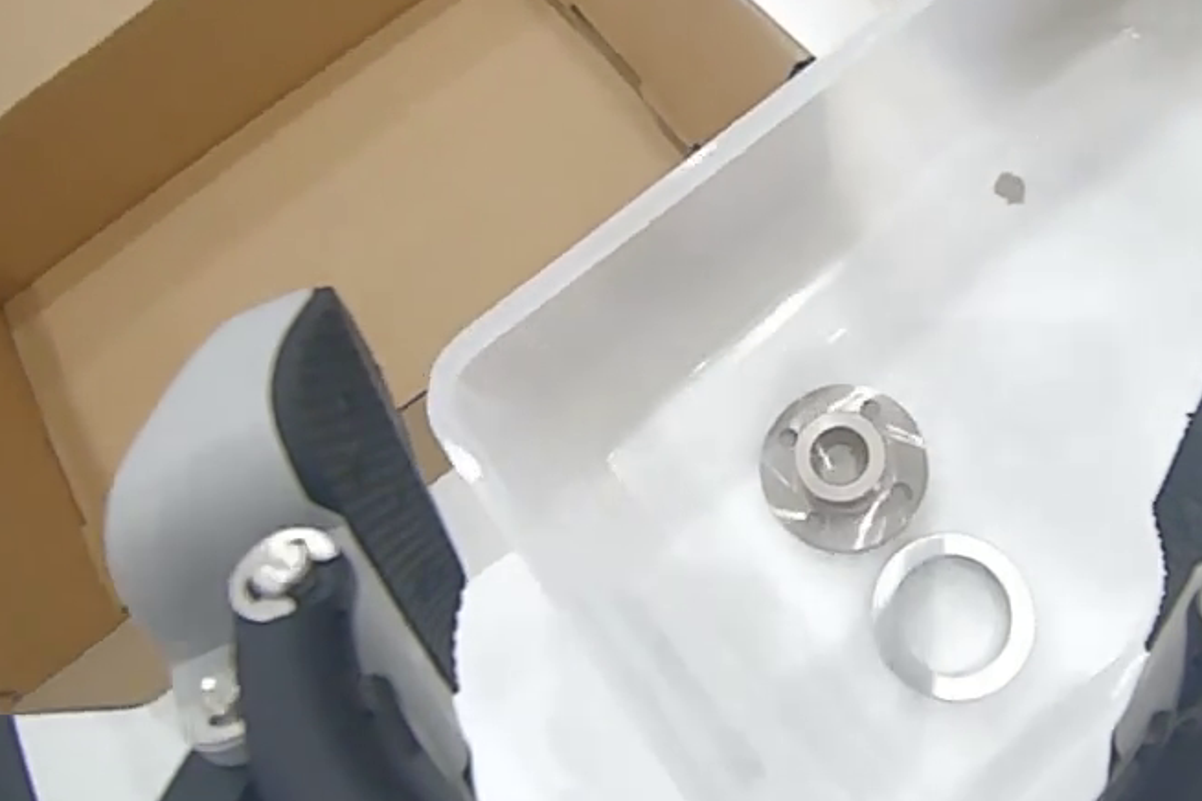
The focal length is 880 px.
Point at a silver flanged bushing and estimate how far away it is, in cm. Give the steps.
Pixel: (840, 456)
Edges: (844, 384), (844, 552)
Apparent size = 552 - 384 = 168 px
Real size ≈ 5.6 cm
Distance = focal length · real size / apparent size = 880 · 5.6 / 168 = 29.3 cm
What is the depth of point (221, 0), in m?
0.36
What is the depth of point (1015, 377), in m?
0.31
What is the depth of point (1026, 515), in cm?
29.2
